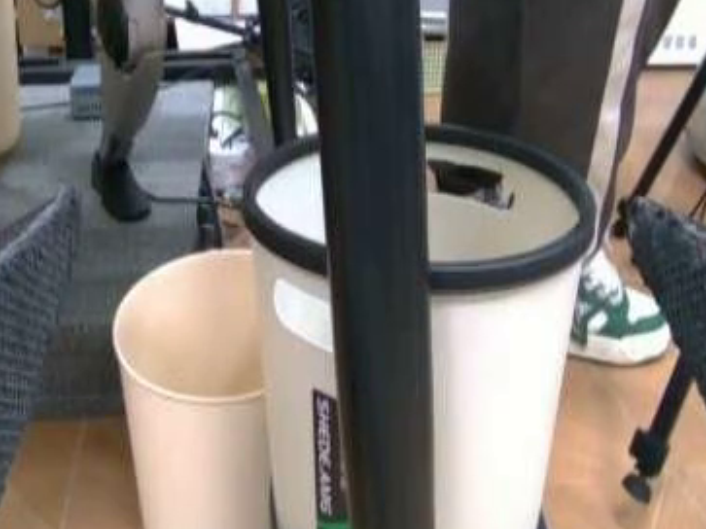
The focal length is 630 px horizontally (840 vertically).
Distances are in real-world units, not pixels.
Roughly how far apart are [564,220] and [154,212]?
0.854m

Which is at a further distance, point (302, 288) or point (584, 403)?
point (584, 403)

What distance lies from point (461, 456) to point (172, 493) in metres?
0.326

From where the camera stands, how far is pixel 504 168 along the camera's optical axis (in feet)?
1.609

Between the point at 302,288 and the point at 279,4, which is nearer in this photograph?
the point at 302,288

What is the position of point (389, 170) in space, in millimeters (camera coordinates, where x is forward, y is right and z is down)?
(270, 15, -31)

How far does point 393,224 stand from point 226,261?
0.467 metres

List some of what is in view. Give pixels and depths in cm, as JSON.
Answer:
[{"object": "cream bin", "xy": [193, 428], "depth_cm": 54.3}]

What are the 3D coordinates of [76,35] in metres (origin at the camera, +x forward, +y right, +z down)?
(1.730, -0.813, -0.503)

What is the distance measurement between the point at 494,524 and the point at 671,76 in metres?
2.324

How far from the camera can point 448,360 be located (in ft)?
1.127

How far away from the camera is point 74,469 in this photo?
0.815m

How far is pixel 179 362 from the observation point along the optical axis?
70.4 cm

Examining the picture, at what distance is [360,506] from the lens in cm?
32.6

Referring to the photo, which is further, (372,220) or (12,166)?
(12,166)

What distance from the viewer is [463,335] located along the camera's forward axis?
13.35 inches

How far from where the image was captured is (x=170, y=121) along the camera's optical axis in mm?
1503

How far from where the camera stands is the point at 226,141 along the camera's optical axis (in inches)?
60.89
